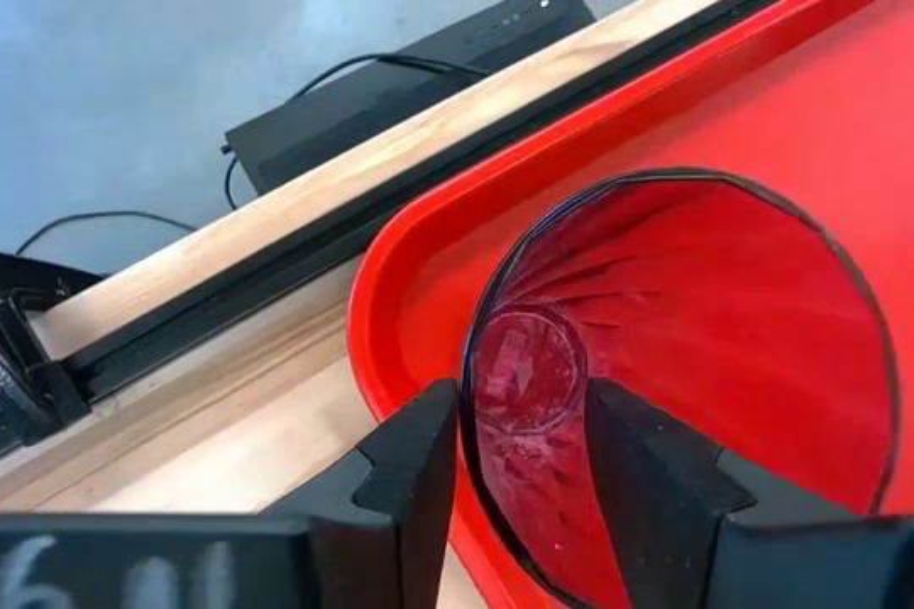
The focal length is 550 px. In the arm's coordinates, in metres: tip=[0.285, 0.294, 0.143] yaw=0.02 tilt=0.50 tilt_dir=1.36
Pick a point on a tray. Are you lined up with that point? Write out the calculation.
Tray: pixel (867, 126)
Where the gripper would land: (461, 392)
Offset right in the picture ≈ 0.228 m
Offset up in the picture ≈ 0.147 m
Picture right, in the arm's axes = (cos(yaw), sin(yaw)) = (cos(0.02), sin(0.02)) = (1.000, 0.020)
Picture up, in the arm's axes = (-sin(yaw), cos(yaw)) = (-0.020, 1.000)
Move = offset right · picture right + offset up · picture up = 0.228 · (1.000, 0.020) + 0.147 · (-0.020, 1.000) = (0.225, 0.152) m
New position = tip + move = (0.285, 0.294) + (0.225, 0.152) = (0.510, 0.446) m
Length of the move = √(0.225² + 0.152²) = 0.272 m
Lined up (within 0.02 m)? 0.272 ≥ 0.02, so no
